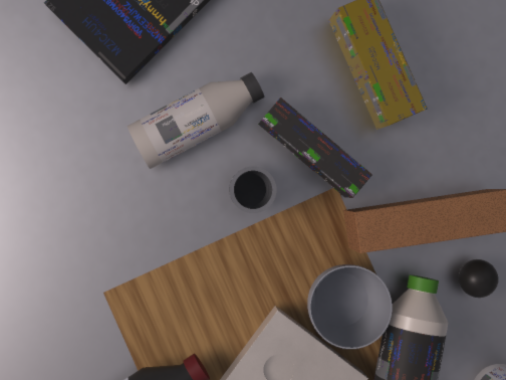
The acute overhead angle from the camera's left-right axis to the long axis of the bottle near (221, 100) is 28 deg.
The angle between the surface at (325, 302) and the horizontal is 0 deg.
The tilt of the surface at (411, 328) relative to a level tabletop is 22 deg.
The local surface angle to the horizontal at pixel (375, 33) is 0 deg.
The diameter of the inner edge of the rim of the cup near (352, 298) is 79 millimetres.
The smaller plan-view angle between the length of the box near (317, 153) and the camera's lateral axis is 40 deg.
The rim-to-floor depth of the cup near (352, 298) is 58 millimetres.
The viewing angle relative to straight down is 3 deg.
